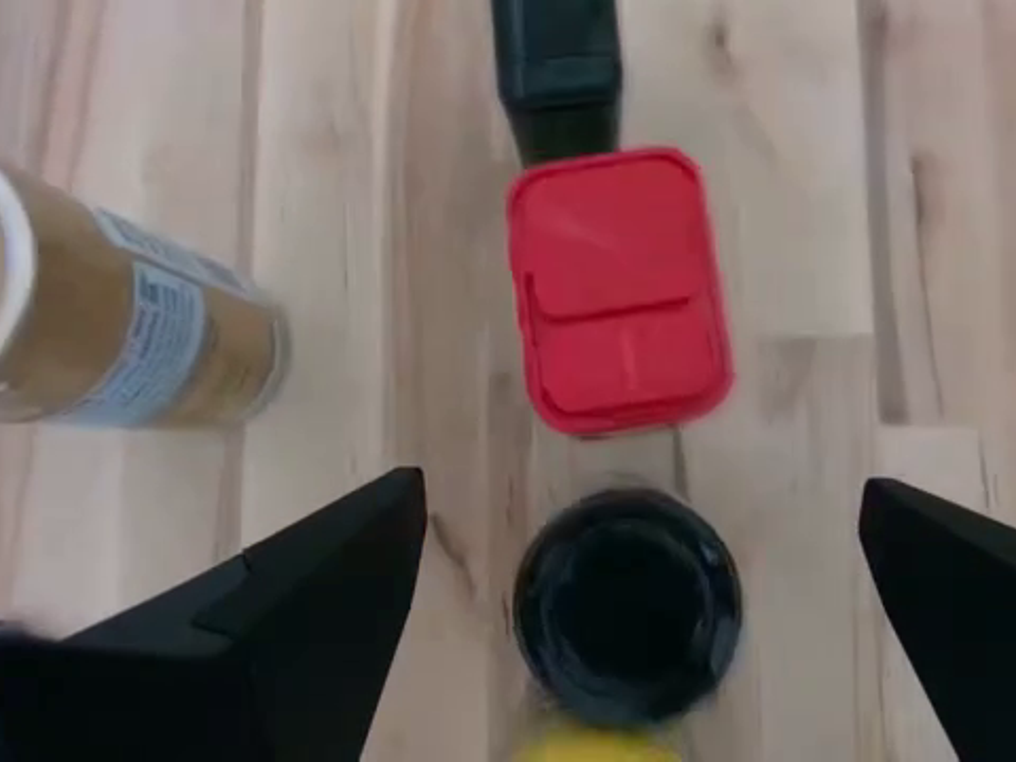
The red-topped tin seen at 617,286 is approximately 4.8 centimetres in width.
Of the black-topped jar seen at 627,604 and the red-topped tin seen at 617,286, the one sitting further away is the red-topped tin.
